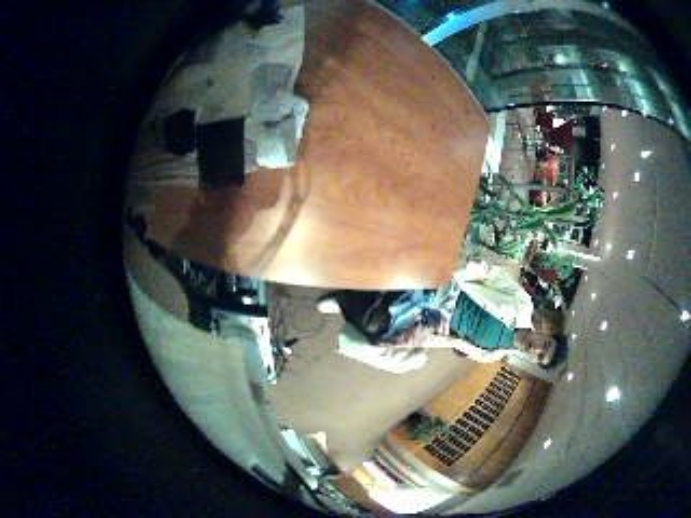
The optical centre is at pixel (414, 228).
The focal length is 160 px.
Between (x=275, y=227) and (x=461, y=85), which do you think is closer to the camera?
(x=275, y=227)

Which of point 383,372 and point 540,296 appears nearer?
point 383,372

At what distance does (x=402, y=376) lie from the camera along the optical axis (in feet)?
5.731

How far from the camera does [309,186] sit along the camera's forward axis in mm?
210

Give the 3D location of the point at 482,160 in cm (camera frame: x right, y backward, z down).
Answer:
(23.2, -50.5, -23.0)

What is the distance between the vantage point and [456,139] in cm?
40.0

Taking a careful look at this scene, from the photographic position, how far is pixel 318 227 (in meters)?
0.230

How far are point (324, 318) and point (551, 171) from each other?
522.9 centimetres

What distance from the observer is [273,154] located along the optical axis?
15.1cm

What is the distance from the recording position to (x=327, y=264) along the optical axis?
248 mm

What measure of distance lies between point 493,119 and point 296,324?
204.3 centimetres

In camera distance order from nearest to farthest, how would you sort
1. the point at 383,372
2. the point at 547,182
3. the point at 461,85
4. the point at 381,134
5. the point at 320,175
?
the point at 320,175, the point at 381,134, the point at 461,85, the point at 383,372, the point at 547,182

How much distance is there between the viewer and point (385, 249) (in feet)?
1.054

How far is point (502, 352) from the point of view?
0.681 meters

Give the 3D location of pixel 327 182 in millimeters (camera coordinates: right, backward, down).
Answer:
(-135, -226, -70)

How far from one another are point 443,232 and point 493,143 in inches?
39.45

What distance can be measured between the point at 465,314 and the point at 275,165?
37.07 inches

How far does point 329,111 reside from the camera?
199mm

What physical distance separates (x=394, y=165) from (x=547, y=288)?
6.067 m

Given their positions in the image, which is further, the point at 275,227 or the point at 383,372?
the point at 383,372

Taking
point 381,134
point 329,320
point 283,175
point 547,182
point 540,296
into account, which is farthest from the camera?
point 540,296

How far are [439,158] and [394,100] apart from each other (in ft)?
0.552

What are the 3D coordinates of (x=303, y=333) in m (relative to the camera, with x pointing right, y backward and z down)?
(-0.793, -0.878, 0.753)
